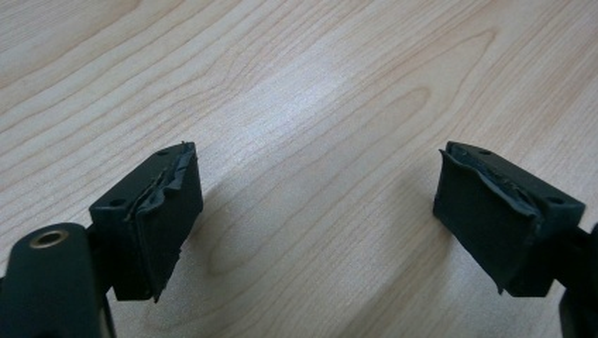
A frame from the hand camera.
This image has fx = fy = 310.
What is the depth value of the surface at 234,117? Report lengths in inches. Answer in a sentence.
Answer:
Measured from the camera, the surface at 234,117 is 4.5 in away.
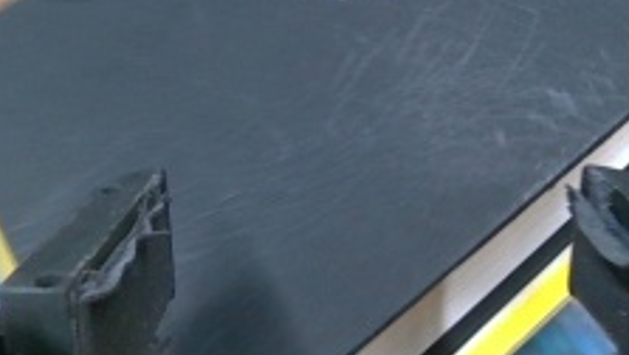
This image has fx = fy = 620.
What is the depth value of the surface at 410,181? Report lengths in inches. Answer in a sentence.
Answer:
Measured from the camera, the surface at 410,181 is 4.8 in away.
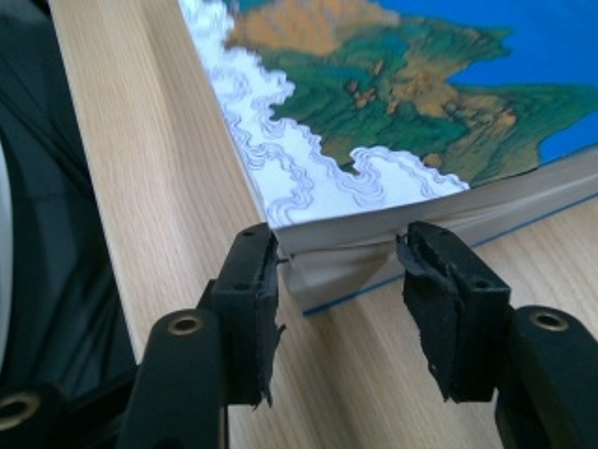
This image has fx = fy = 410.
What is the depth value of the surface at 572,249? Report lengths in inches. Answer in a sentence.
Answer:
Measured from the camera, the surface at 572,249 is 5.2 in away.
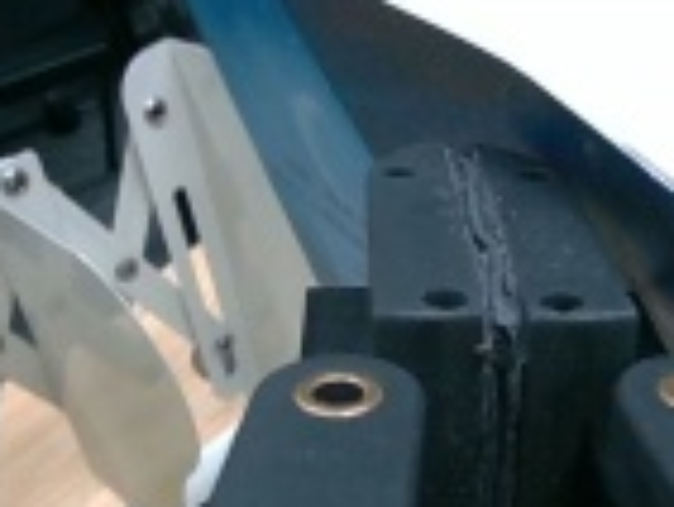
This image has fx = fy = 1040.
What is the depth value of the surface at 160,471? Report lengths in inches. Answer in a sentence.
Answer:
Measured from the camera, the surface at 160,471 is 13.6 in away.
